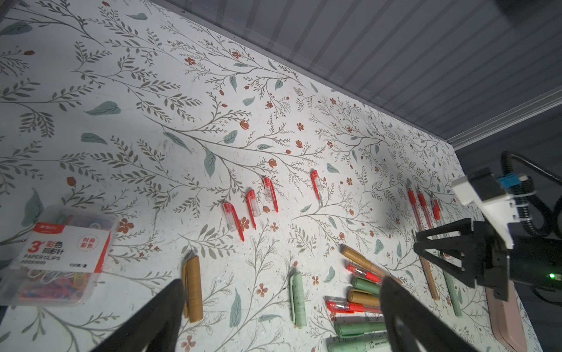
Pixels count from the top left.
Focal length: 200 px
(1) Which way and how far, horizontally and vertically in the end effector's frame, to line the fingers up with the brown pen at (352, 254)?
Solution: 0.115 meters right and 0.161 meters down.
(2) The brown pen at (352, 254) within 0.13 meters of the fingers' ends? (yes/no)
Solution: No.
